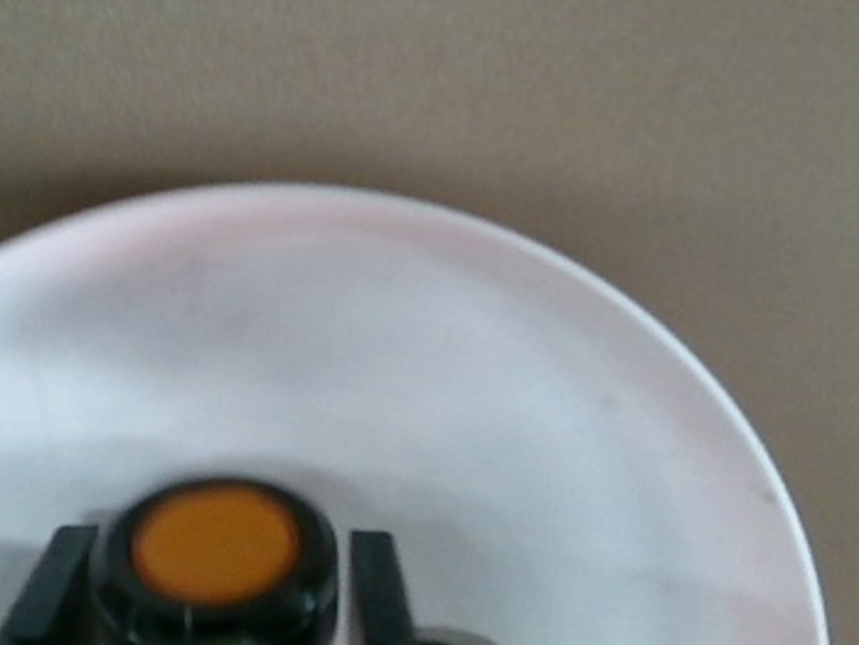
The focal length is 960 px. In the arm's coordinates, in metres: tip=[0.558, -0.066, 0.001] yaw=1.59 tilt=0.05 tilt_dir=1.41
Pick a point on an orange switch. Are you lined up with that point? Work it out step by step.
Orange switch: pixel (215, 547)
Spot straight below the gripper: (228, 587)
Error right in the image ~ -0.002 m
Error up in the image ~ 0.017 m
Image right, in the arm's axes = (cos(yaw), sin(yaw)) = (cos(1.59), sin(1.59)) = (-0.019, 1.000)
Image up, in the arm's axes = (-sin(yaw), cos(yaw)) = (-1.000, -0.019)
Move = error right * image right + error up * image up = -0.002 * (-0.019, 1.000) + 0.017 * (-1.000, -0.019) = (-0.017, -0.002) m
Goal = tip + move = (0.558, -0.066) + (-0.017, -0.002) = (0.541, -0.068) m
Distance to move = sqrt((-0.017)**2 + (-0.002)**2) = 0.017 m
Lined up (within 0.02 m)? 0.017 < 0.02, so yes
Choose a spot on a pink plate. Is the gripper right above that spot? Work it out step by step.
Pink plate: pixel (483, 360)
Spot straight below the gripper: (228, 587)
Error right in the image ~ 0.043 m
Error up in the image ~ 0.040 m
Image right, in the arm's axes = (cos(yaw), sin(yaw)) = (cos(1.59), sin(1.59)) = (-0.019, 1.000)
Image up, in the arm's axes = (-sin(yaw), cos(yaw)) = (-1.000, -0.019)
Move = error right * image right + error up * image up = 0.043 * (-0.019, 1.000) + 0.040 * (-1.000, -0.019) = (-0.041, 0.042) m
Goal = tip + move = (0.558, -0.066) + (-0.041, 0.042) = (0.517, -0.024) m
Distance to move = sqrt((-0.041)**2 + 0.042**2) = 0.059 m
Lined up (within 0.02 m)? 0.059 >= 0.02, so no
